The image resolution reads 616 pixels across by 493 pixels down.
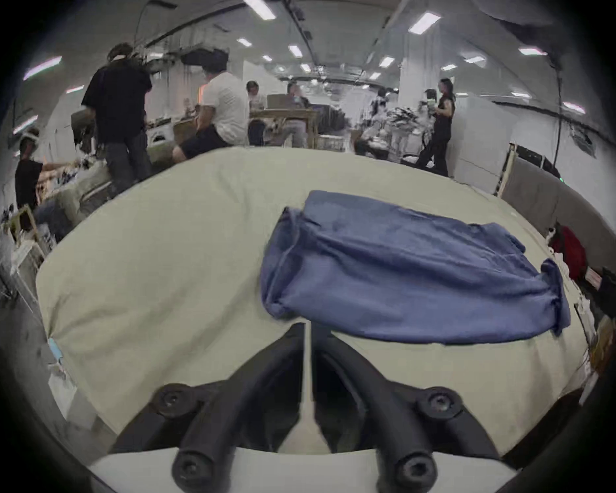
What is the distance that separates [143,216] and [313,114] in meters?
1.66

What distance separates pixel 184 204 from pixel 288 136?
7.976 feet

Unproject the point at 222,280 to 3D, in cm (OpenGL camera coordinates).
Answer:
(-9.9, -3.9, -20.0)

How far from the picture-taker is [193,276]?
0.20 meters

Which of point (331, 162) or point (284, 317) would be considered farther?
point (331, 162)

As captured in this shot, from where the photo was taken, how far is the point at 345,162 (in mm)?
734

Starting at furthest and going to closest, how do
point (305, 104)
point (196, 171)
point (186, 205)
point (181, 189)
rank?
1. point (305, 104)
2. point (196, 171)
3. point (181, 189)
4. point (186, 205)

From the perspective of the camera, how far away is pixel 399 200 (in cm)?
43.5

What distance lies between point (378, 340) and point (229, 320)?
144 mm

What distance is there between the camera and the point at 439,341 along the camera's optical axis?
0.476 ft

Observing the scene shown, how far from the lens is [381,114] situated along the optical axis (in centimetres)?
270.6

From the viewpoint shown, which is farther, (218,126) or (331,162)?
(218,126)

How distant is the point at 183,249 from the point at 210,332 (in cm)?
14.7

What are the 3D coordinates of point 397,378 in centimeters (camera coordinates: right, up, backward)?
(7.8, -11.5, -12.4)

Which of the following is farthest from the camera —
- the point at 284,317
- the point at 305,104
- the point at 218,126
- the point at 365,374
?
the point at 305,104

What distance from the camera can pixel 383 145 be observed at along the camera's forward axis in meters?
3.10

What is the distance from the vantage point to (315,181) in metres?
0.49

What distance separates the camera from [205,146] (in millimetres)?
1137

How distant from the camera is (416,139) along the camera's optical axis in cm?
274.5

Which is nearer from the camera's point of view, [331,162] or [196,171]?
[196,171]

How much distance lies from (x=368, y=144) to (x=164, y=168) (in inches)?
129.85

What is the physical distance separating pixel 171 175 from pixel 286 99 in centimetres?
173.8

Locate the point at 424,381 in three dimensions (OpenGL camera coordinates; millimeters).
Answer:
(105, -122, -118)
